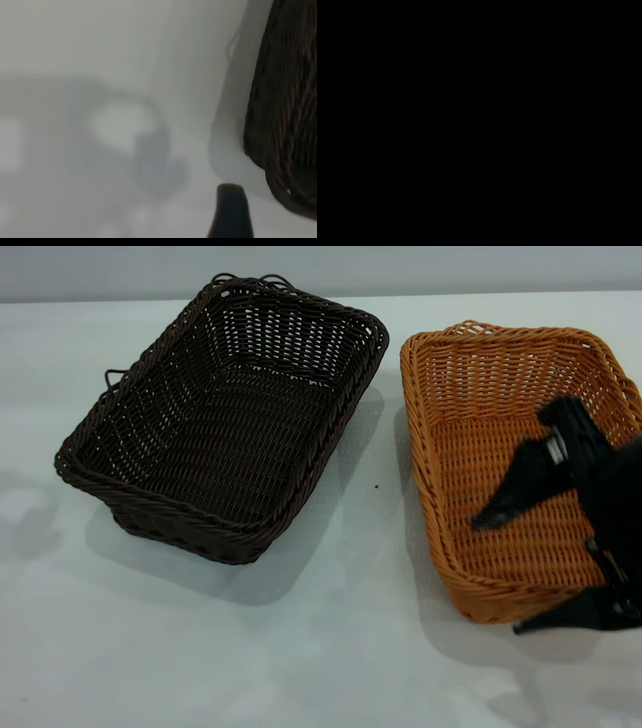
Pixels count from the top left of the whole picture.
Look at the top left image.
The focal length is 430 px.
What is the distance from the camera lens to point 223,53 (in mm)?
387

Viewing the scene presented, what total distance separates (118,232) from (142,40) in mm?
164

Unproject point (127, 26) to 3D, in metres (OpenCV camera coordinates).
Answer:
(-0.026, -0.079, 0.371)

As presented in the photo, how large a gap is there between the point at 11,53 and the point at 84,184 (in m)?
0.121

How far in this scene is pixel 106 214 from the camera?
367 mm

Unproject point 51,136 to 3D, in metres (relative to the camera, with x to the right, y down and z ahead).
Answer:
(-0.086, 0.014, 0.359)

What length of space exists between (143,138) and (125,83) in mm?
50

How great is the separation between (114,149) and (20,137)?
0.074 m

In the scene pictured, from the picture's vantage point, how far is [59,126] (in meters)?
0.360

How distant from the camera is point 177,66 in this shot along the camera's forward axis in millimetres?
379

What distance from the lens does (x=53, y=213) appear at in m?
0.359

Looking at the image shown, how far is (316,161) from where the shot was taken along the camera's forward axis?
15.04 inches

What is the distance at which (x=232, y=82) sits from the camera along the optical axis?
389 millimetres

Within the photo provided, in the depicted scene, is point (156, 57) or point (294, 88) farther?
point (156, 57)

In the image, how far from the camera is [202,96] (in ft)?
1.257

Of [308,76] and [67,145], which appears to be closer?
[308,76]

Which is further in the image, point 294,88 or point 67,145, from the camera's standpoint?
point 67,145
